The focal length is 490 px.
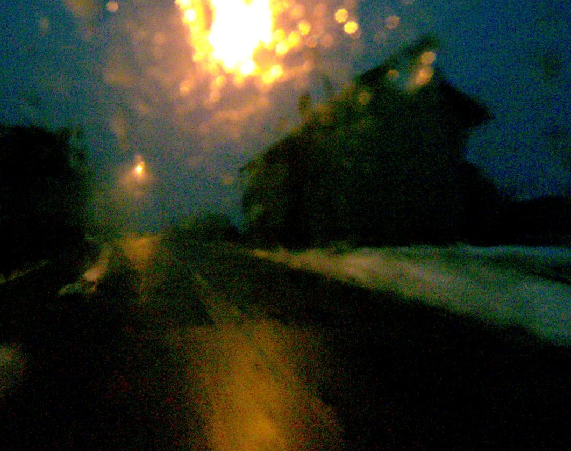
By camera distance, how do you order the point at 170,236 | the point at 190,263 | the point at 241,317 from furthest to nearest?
the point at 170,236
the point at 190,263
the point at 241,317

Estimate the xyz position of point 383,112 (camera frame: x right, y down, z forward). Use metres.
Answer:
(5.13, -6.44, 30.18)

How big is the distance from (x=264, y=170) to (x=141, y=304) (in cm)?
2644

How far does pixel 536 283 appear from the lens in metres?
9.91

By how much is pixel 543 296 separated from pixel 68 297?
8.41 m

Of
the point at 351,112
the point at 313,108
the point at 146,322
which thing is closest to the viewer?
the point at 146,322

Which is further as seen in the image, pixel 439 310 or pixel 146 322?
pixel 439 310

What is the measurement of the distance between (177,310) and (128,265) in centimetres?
868

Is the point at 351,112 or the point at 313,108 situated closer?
the point at 351,112

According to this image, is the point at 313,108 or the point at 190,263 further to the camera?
the point at 313,108

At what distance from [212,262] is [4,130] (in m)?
9.28

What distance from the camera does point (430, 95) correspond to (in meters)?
30.9

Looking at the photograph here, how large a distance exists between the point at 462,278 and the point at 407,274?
1546 mm

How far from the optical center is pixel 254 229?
37980mm

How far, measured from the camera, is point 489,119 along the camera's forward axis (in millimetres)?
30872

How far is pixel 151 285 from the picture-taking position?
1186 centimetres

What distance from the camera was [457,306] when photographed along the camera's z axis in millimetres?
9226

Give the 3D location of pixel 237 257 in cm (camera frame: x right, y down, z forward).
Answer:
(-236, 145, 2226)

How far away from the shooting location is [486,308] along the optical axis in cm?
897

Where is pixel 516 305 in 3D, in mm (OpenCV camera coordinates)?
(3464, 1275, 8888)

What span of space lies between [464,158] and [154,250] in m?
18.5

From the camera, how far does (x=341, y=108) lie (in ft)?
94.1

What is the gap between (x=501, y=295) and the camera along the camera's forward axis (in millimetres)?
9551
